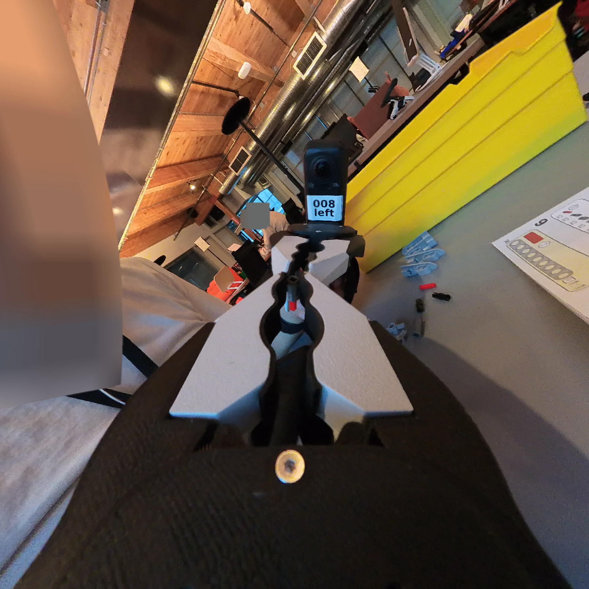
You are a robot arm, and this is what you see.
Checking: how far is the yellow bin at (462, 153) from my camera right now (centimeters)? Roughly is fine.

approx. 27 centimeters

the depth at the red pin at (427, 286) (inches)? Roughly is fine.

approx. 9 inches

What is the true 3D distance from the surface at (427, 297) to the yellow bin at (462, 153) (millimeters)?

approx. 170 millimeters

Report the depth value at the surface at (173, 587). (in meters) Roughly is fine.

approx. 0.04 meters

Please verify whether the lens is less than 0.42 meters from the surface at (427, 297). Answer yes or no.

yes

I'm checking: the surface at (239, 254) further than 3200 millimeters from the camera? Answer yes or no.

no

